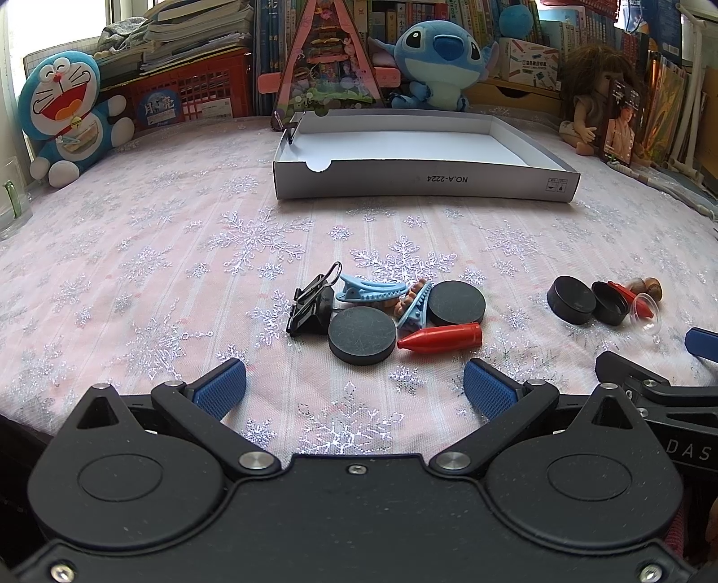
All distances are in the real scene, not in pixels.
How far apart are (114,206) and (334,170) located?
0.26 meters

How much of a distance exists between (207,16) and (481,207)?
0.55 metres

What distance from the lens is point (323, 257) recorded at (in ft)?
0.73

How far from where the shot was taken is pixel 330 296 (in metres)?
0.18

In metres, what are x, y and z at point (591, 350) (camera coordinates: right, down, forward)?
(0.136, 0.039, 0.157)

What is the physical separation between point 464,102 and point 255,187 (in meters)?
0.36

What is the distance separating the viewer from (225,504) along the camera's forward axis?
4.6 cm

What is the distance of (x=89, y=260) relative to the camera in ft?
0.72

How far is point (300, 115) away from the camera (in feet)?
1.41

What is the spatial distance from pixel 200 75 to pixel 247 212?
0.43 metres

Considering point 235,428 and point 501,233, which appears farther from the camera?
point 501,233

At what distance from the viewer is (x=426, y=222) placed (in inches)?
9.90

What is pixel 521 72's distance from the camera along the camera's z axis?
1.665 feet

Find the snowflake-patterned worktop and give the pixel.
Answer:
(135, 269)

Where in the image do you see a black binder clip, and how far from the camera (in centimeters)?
[310, 310], 16.8 centimeters

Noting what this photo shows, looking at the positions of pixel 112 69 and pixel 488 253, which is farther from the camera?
pixel 112 69

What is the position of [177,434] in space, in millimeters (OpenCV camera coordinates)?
(-48, 41, 74)

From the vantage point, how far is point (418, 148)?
38.6 cm

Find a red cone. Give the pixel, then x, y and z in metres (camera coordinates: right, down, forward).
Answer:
[442, 337], at (0.041, 0.026, 0.155)

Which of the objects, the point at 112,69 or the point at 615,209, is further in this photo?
the point at 112,69
